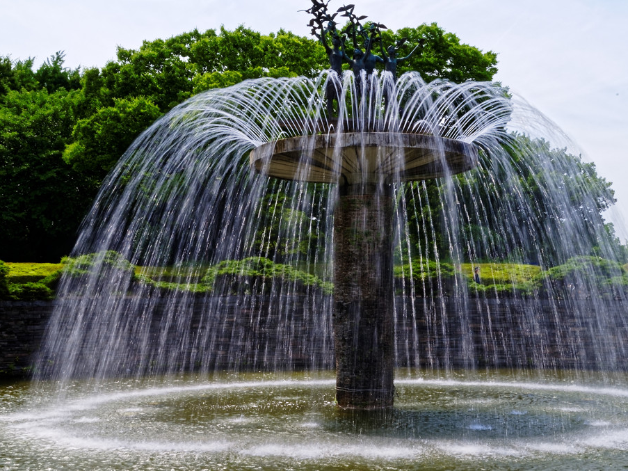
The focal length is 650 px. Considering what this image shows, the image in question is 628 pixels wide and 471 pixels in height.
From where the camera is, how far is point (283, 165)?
1159 cm

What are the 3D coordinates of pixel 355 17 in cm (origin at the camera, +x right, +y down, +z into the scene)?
(74, -391, 1173)

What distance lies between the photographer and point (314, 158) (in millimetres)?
10876

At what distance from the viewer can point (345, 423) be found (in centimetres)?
967

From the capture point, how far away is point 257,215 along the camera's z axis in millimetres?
27418

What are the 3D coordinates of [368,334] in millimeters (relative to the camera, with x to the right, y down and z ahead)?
(888, 1606, 10541)

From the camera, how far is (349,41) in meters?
31.6

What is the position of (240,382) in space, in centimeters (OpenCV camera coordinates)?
(-170, 341, 1513)

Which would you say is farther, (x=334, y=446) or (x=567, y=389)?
(x=567, y=389)

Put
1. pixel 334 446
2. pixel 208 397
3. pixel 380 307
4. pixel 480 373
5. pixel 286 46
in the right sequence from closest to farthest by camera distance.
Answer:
1. pixel 334 446
2. pixel 380 307
3. pixel 208 397
4. pixel 480 373
5. pixel 286 46

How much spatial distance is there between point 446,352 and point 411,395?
5.95m

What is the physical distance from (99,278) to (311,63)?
16.7 meters

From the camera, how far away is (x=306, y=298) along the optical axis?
735 inches

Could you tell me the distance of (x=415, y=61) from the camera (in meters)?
31.4

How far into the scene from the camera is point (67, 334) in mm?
17517

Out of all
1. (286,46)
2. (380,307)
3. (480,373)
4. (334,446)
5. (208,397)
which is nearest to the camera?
(334,446)

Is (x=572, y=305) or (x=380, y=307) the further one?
(x=572, y=305)

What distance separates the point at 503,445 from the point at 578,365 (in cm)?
1075

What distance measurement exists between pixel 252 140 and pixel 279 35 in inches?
848

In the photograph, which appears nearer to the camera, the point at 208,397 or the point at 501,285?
the point at 208,397

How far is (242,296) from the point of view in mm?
18599

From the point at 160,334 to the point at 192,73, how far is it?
18.9 meters

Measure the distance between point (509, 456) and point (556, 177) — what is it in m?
34.4
